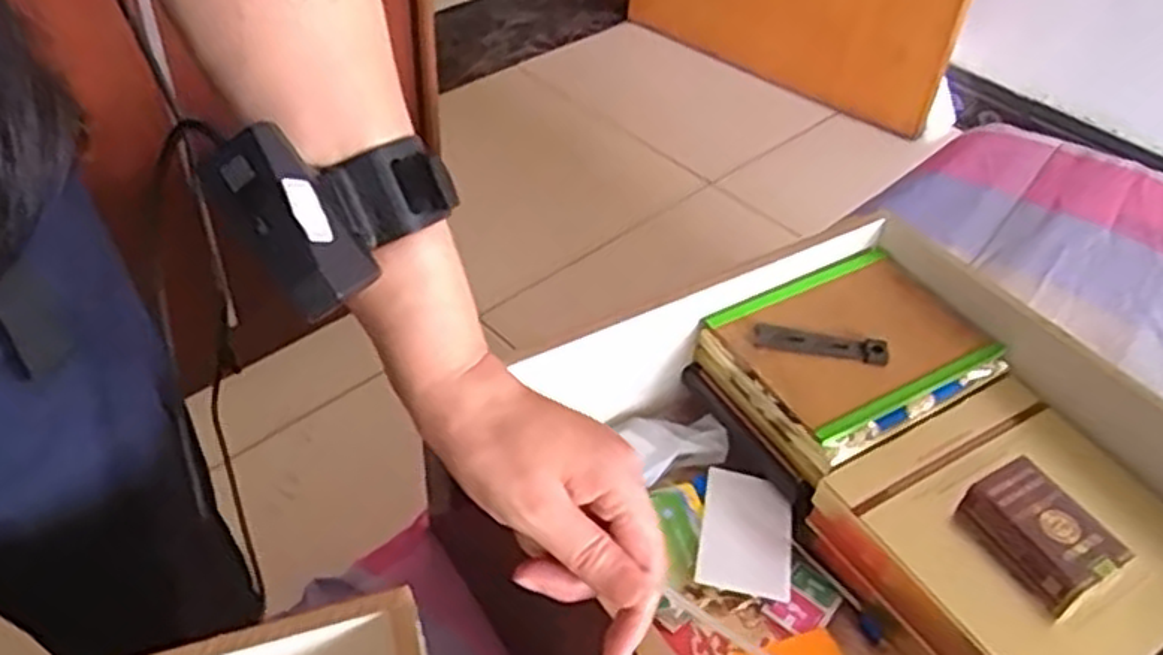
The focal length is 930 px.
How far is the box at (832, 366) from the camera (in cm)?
68.5
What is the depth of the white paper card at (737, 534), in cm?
62.6
